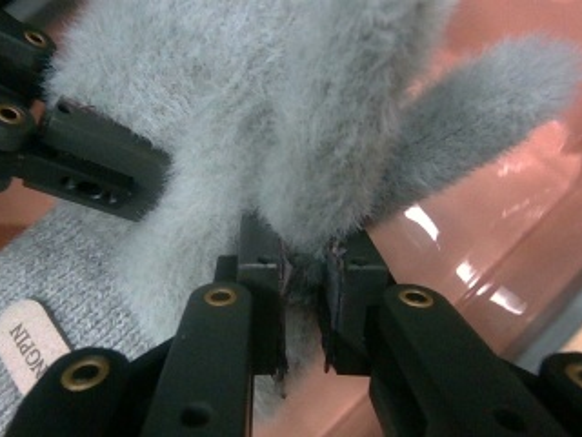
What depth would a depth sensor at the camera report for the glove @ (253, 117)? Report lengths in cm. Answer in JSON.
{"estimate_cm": 10.0}
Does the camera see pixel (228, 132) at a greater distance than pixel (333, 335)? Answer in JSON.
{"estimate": true}
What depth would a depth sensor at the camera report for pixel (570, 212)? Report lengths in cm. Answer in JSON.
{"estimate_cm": 17.9}
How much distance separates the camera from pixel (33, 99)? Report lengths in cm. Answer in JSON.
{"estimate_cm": 10.0}
